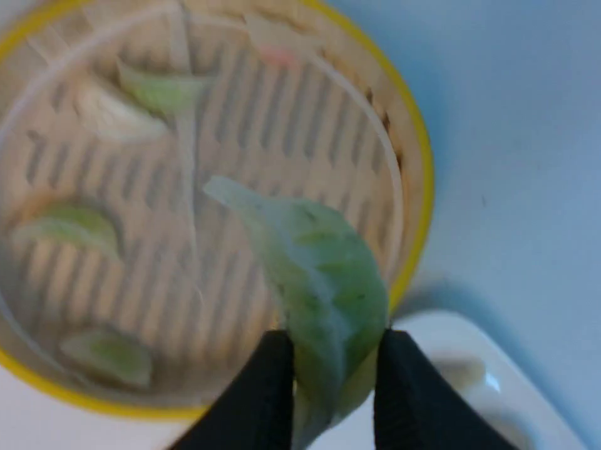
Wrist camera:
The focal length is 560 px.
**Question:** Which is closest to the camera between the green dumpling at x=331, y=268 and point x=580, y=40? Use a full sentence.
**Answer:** Comparing the green dumpling at x=331, y=268 and point x=580, y=40, the smaller distance from the camera belongs to the green dumpling at x=331, y=268.

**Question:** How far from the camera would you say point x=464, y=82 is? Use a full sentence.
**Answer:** The distance between the camera and point x=464, y=82 comes out to 373 mm.

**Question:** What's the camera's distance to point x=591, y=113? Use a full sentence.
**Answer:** The estimated depth of point x=591, y=113 from the camera is 372 mm.

